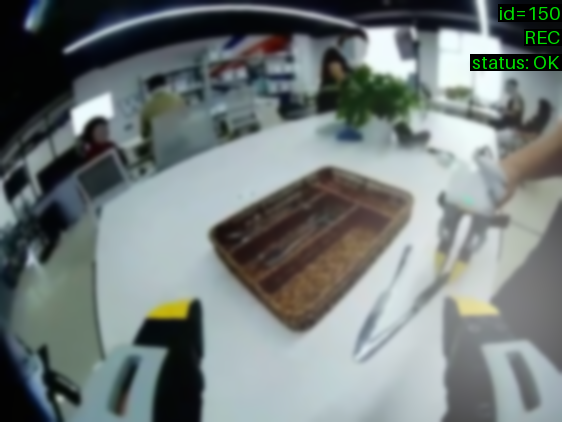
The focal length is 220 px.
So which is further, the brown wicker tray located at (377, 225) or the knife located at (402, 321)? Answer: brown wicker tray
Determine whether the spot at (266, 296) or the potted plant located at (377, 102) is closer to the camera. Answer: spot at (266, 296)
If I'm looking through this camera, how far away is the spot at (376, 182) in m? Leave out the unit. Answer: 0.466
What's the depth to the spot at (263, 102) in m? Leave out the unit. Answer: 2.944
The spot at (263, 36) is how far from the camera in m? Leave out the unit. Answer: 4.216
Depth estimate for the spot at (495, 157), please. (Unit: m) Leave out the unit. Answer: 0.619
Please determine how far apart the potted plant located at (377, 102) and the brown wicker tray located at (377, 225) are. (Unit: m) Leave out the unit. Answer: 0.529
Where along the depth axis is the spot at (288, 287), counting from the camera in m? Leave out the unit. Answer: 0.332
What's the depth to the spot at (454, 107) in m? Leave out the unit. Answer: 2.155
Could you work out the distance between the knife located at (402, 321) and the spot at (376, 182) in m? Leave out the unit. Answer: 0.320
